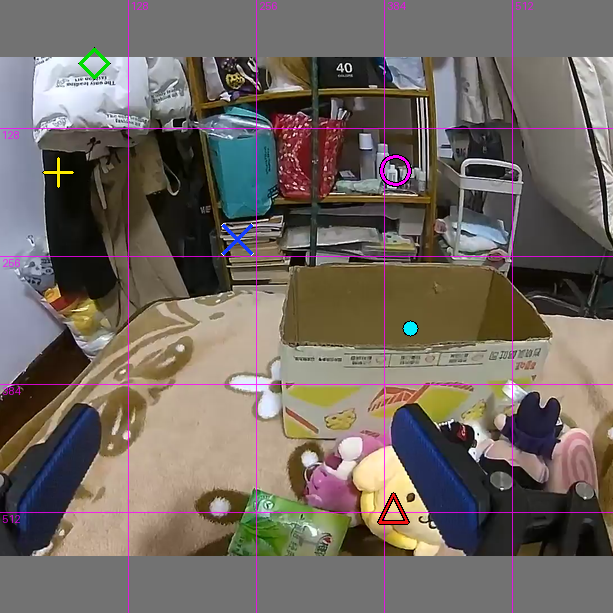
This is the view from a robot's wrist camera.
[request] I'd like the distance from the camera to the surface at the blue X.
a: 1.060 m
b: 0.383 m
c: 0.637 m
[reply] a: 1.060 m
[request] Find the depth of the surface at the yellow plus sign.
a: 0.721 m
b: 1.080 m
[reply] a: 0.721 m
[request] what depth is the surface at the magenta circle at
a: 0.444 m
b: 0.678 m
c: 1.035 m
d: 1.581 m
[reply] c: 1.035 m
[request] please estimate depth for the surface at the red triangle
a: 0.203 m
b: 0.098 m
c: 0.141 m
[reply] a: 0.203 m
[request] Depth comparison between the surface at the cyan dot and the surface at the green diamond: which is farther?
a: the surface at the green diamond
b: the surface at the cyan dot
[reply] a: the surface at the green diamond
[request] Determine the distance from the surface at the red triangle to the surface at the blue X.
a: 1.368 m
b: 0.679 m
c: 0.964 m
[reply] c: 0.964 m
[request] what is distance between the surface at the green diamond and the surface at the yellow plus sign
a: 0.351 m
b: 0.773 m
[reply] a: 0.351 m
